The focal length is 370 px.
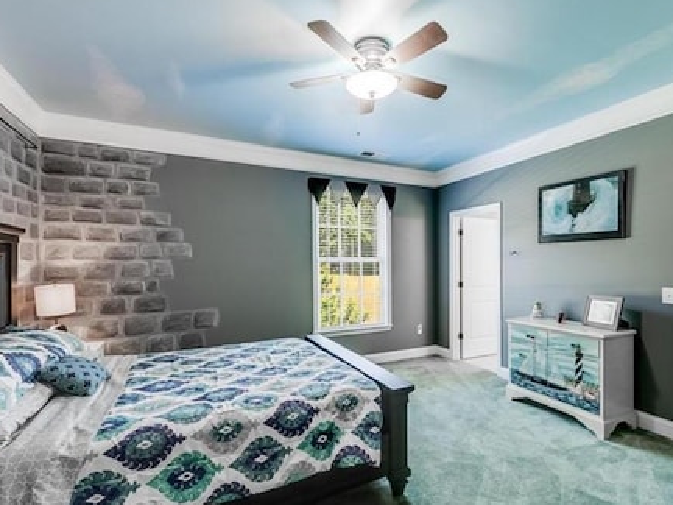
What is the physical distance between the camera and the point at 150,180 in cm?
384

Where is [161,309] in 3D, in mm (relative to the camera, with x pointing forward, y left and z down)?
(3842, 1731, 583)

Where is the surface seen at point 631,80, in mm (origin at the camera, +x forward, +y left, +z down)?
(2595, -2137, -1233)

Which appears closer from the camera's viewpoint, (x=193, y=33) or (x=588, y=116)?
(x=193, y=33)

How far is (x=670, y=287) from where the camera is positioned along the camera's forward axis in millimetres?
2679

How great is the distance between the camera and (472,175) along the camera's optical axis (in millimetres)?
4649

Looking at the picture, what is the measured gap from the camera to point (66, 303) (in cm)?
317

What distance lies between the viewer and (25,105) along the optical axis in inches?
123

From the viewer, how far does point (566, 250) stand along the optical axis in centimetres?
350

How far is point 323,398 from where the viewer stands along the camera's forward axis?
6.49 feet

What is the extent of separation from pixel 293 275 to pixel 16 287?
2.39m

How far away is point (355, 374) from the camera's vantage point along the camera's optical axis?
2294 mm

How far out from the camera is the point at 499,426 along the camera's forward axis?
9.62 feet

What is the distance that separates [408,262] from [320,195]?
61.4 inches

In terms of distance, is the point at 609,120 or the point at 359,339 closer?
the point at 609,120

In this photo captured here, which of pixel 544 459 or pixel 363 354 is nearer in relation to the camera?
pixel 544 459

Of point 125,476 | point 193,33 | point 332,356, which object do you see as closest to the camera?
point 125,476

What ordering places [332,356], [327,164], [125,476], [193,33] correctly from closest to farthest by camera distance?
[125,476], [193,33], [332,356], [327,164]

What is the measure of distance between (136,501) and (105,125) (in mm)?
3269

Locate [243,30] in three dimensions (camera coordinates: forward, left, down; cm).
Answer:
(217, 50, -123)

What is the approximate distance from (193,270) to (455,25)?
321 cm

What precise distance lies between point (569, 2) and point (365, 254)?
3472 mm

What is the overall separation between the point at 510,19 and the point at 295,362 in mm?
2461
